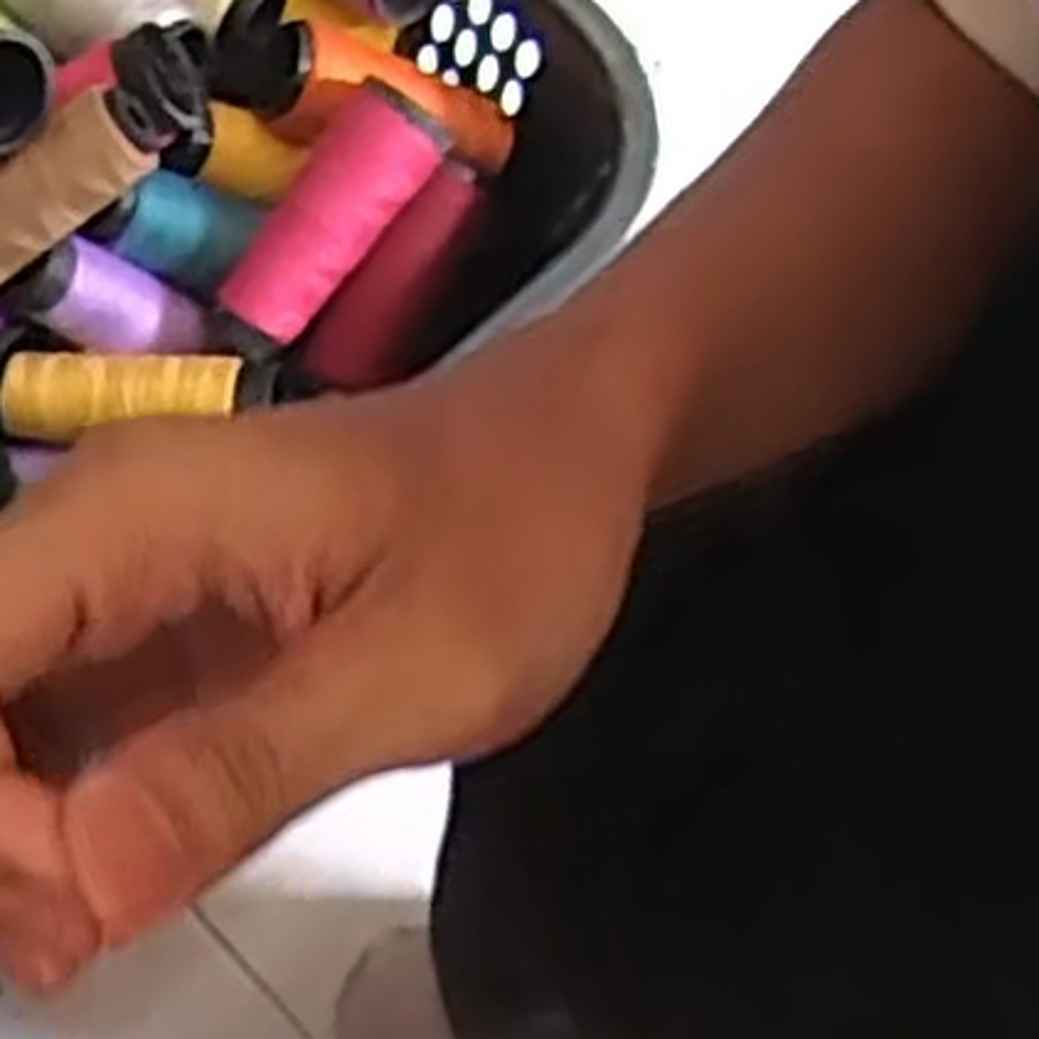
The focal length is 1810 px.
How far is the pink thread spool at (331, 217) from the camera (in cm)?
71.8
